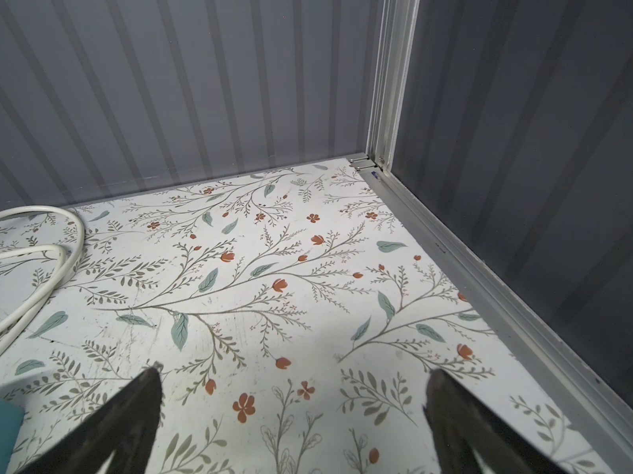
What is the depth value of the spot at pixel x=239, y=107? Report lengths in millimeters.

402 millimeters.

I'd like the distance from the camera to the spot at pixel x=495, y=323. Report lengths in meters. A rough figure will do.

0.26 meters.

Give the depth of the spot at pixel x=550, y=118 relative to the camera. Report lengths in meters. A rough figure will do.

0.26 meters.

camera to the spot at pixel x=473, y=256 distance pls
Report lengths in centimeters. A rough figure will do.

34 centimeters.

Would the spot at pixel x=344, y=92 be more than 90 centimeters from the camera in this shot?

No.

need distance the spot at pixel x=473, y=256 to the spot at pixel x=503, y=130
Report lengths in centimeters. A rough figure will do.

13 centimeters.

